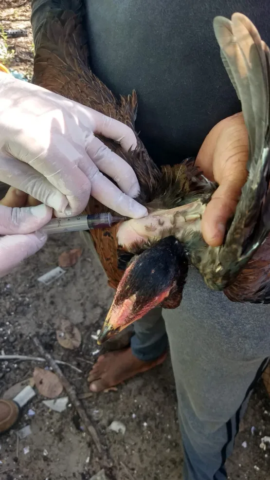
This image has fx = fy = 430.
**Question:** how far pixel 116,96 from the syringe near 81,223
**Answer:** Approximately 12.5 cm.

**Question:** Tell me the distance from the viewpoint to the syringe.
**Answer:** Looks like 36.9 cm.

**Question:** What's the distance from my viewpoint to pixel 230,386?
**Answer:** 42.6 cm from the camera.

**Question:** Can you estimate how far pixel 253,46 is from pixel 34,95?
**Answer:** It comes to 18.1 cm.

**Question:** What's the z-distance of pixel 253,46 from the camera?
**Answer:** That's 24.6 cm.

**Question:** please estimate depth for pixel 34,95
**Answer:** Approximately 35.0 cm.

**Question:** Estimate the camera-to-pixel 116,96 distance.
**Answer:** That's 39.9 cm.

